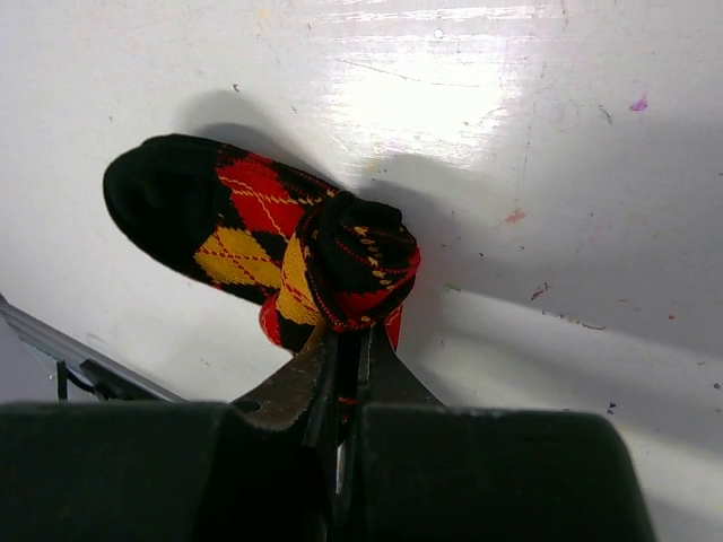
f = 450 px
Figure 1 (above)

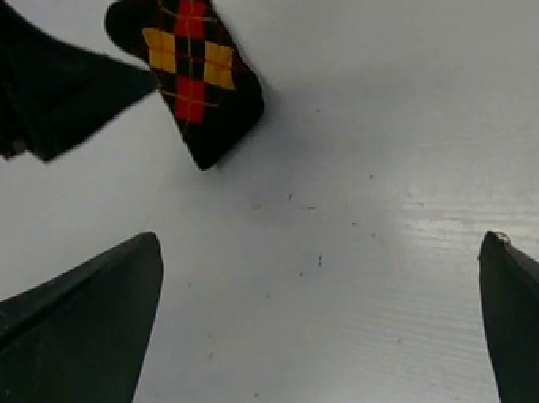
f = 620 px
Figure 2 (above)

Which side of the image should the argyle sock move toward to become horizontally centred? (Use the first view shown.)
right
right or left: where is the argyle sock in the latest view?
left
